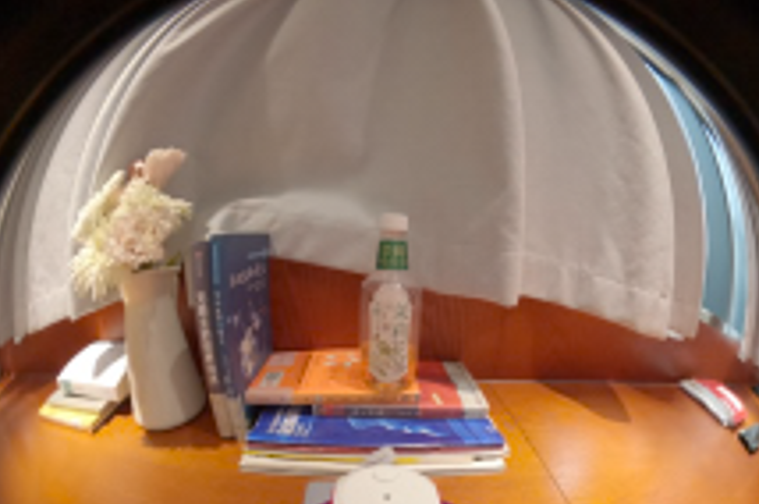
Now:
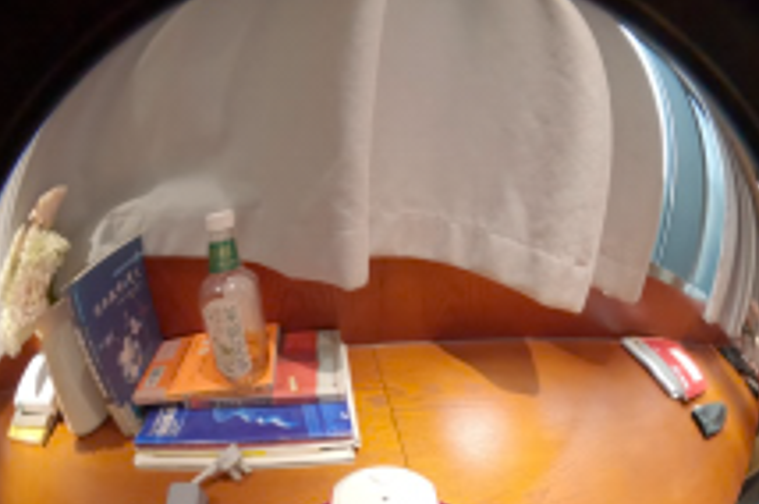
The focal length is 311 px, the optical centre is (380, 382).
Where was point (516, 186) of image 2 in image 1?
[611, 235]
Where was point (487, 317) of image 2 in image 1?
[581, 359]
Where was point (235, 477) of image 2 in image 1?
hidden
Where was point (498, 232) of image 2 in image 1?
[600, 274]
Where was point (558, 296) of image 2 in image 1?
[650, 325]
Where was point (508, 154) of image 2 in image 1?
[603, 208]
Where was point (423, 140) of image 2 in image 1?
[537, 193]
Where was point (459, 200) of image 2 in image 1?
[566, 247]
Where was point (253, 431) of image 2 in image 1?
[401, 438]
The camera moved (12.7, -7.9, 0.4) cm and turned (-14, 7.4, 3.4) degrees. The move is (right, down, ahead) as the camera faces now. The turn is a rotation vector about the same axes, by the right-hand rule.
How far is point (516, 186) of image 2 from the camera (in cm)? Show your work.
Same point in image 1: (611, 235)
Lens distortion: too large to triangulate
Depth ≈ 30.2 cm
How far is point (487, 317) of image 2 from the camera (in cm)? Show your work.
Same point in image 1: (581, 359)
Lens distortion: too large to triangulate
Depth ≈ 53.3 cm
